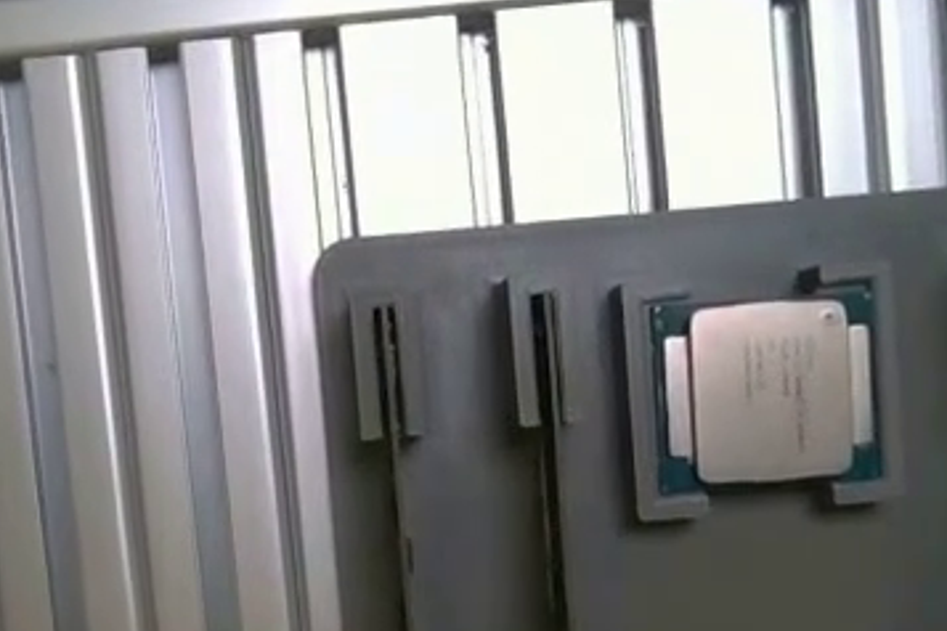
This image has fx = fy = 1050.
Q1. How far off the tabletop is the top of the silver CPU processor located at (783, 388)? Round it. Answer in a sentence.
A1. Its top is 2 cm up.

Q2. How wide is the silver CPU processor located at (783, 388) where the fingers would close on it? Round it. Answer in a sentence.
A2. I'd estimate 5 cm.

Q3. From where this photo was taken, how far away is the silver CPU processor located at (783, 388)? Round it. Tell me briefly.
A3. 25 cm from the camera.

